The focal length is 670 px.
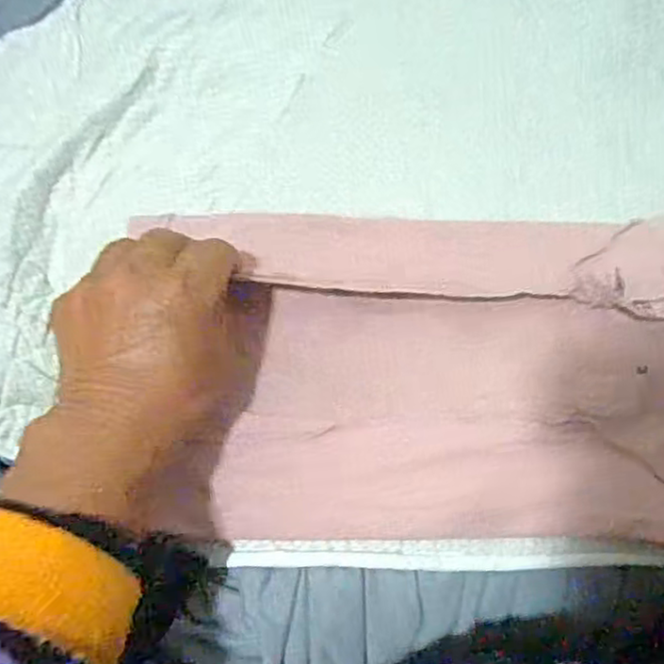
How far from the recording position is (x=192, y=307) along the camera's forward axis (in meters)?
0.356

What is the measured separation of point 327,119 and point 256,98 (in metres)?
0.047

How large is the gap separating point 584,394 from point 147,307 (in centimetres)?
23.2

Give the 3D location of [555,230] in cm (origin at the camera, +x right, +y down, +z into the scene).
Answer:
(13.9, -6.1, 41.9)

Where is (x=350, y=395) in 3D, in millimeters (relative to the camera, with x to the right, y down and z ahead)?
(12, 39, 400)

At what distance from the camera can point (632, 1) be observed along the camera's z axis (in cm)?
48.3

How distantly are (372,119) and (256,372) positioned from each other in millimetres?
188

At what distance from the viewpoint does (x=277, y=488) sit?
0.383m

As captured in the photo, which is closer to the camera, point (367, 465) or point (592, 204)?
point (367, 465)

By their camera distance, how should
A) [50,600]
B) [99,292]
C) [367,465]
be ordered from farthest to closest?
[367,465], [99,292], [50,600]

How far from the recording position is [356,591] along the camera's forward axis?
364mm

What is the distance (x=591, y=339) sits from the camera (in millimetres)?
385

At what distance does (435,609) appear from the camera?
0.369 metres

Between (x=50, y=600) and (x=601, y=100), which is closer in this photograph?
(x=50, y=600)

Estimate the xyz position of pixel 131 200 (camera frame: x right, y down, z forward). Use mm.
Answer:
(-121, -76, 489)

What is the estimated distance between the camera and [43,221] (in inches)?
19.36

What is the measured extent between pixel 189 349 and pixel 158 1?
26.9cm

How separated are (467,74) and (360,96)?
7.2 cm

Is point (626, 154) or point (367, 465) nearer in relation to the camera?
point (367, 465)

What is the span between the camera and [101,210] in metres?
0.491

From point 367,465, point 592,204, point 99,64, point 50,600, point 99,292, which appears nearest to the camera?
point 50,600

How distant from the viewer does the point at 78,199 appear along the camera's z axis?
494 mm

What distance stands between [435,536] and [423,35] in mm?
327
